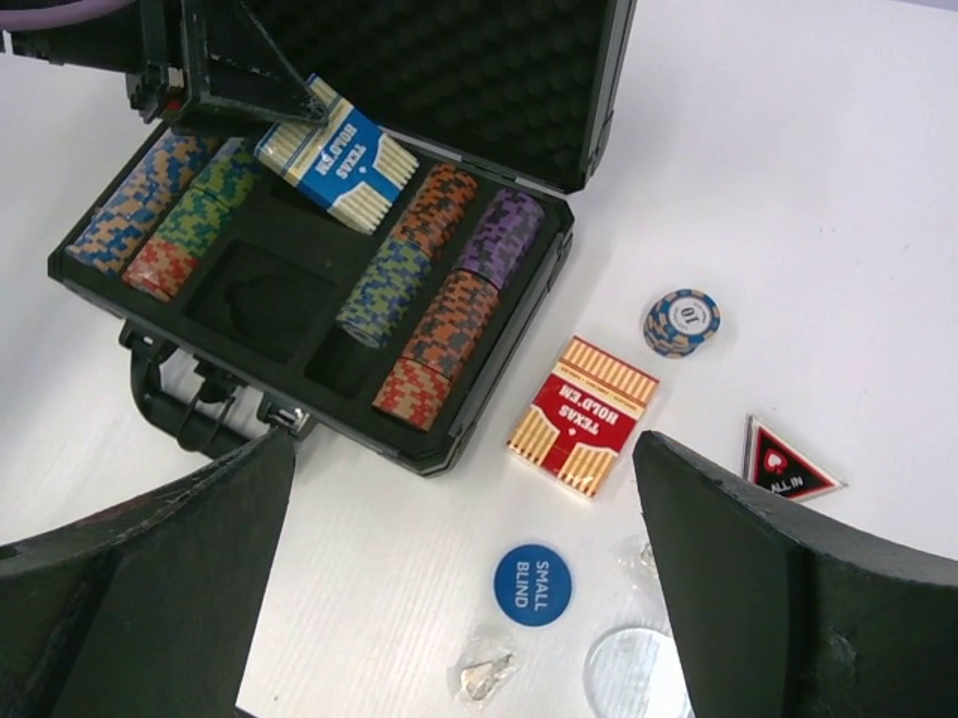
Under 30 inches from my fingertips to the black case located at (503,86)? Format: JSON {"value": true}
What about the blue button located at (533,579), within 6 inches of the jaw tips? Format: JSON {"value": false}
